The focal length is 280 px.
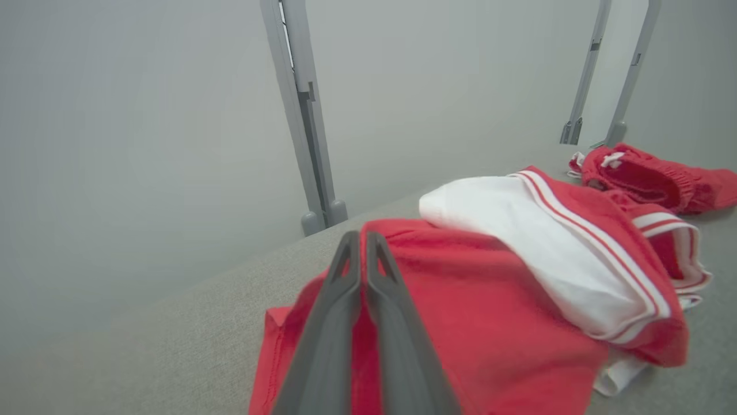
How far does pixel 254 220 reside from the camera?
55.5 cm

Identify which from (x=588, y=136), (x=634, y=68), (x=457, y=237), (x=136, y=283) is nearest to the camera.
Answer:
(x=457, y=237)

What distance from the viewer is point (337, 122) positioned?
57.1cm

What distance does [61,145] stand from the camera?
362 mm

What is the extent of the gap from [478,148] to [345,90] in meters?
0.450

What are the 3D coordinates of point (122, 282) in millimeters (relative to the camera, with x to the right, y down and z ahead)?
(-415, 138, 470)

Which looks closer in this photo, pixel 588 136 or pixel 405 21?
pixel 405 21

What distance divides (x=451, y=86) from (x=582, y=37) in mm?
530

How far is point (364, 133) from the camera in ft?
2.004

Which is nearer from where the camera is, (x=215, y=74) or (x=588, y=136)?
(x=215, y=74)

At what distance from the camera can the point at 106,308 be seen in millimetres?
469

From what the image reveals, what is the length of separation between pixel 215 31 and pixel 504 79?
0.680 m

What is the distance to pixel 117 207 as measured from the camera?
0.425m

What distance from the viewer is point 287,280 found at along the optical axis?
29.3 centimetres

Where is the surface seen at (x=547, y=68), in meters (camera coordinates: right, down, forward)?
(0.528, -0.386, 0.807)

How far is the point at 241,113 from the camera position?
1.534ft

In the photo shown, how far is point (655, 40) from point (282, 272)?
1.169 m

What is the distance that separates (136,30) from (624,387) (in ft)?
2.028

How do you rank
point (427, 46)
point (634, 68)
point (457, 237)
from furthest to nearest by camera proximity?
point (634, 68), point (427, 46), point (457, 237)

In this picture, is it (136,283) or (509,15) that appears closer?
(136,283)

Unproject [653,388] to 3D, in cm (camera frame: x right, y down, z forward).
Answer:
(19.1, 12.4, 17.4)

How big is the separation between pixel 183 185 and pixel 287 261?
0.269 m

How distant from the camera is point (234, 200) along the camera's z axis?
51.8cm
